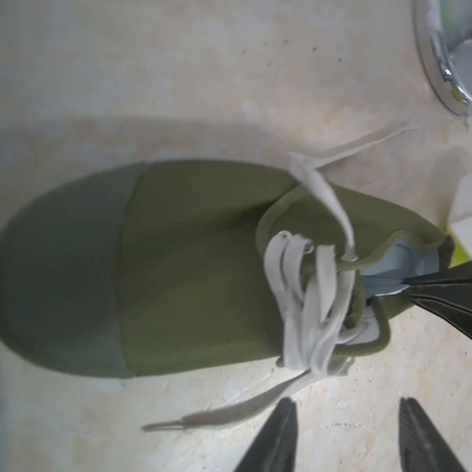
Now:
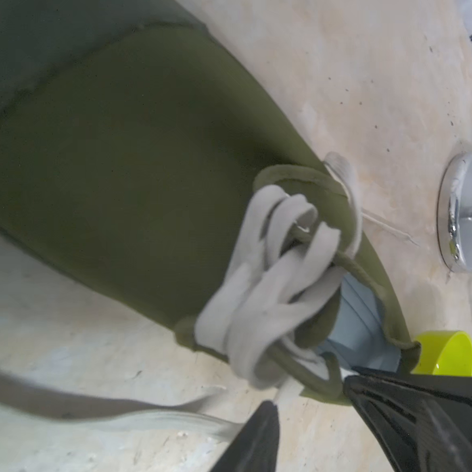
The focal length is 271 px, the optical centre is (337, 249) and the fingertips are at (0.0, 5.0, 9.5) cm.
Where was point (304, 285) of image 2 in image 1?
[330, 303]
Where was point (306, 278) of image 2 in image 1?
[328, 298]
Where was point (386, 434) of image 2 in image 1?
[448, 315]
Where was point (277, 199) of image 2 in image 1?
[280, 253]
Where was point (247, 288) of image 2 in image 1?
[297, 329]
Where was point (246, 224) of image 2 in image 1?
[272, 284]
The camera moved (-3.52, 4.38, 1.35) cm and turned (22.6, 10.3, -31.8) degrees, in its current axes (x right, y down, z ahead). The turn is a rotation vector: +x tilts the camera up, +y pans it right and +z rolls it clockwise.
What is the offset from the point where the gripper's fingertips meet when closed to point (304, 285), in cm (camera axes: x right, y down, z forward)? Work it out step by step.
Match in image 1: (330, 303)
Lens distortion: small
Without the rotation = (330, 303) rotated by (-22.6, -10.3, 31.8) degrees = (210, 398)
Shift in y = 398 - 285 = 113 px
Pixels from centre = 398 - 249 = 149 px
Depth = (focal length * move down - pixels from centre * move ahead) / shift = (271 * 4.38 - 149 * 1.35) / 113 = (1186.98 - 201.15) / 113 = 985.83 / 113 = 8.7 cm
Right of the camera = (x - centre x) * depth / focal length = (304 - 337) * 8.7 / 271 = -1.1 cm
Down from the camera = (y - centre y) * depth / focal length = (285 - 249) * 8.7 / 271 = 1.2 cm
From the fingertips = (right, down, depth) - fingertips = (-1.1, 1.2, 8.7) - (0.0, 5.0, 9.5) = (-1.1, -3.8, -0.8) cm
Between the fingers? no
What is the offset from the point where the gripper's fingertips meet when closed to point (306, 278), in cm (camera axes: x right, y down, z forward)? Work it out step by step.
Match in image 1: (328, 298)
Lens distortion: small
Without the rotation = (328, 298) rotated by (-22.6, -10.3, 31.8) degrees = (212, 391)
Shift in y = 391 - 278 = 113 px
Pixels from centre = 391 - 249 = 142 px
Depth = (focal length * move down - pixels from centre * move ahead) / shift = (271 * 4.38 - 142 * 1.35) / 113 = (1186.98 - 191.7) / 113 = 995.28 / 113 = 8.8 cm
Right of the camera = (x - centre x) * depth / focal length = (306 - 337) * 8.8 / 271 = -1.0 cm
Down from the camera = (y - centre y) * depth / focal length = (278 - 249) * 8.8 / 271 = 0.9 cm
From the fingertips = (right, down, depth) - fingertips = (-1.0, 0.9, 8.8) - (0.0, 5.0, 9.5) = (-1.0, -4.1, -0.7) cm
Between the fingers? no
